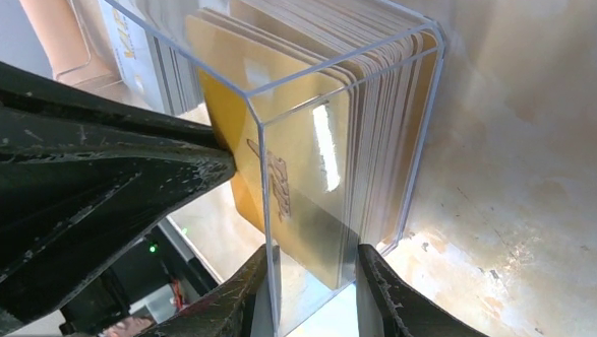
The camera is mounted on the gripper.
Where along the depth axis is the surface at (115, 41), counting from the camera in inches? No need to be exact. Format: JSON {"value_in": 9}
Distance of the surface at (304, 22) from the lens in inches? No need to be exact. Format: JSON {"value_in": 5}
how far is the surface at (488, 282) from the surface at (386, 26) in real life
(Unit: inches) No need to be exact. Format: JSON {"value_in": 4}
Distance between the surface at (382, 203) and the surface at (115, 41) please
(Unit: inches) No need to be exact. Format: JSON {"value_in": 7}
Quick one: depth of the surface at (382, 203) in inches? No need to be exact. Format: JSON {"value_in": 6}
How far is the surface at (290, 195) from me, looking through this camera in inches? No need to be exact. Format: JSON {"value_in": 5}
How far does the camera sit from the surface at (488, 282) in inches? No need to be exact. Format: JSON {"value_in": 6}
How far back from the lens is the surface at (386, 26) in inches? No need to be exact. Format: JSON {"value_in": 5}
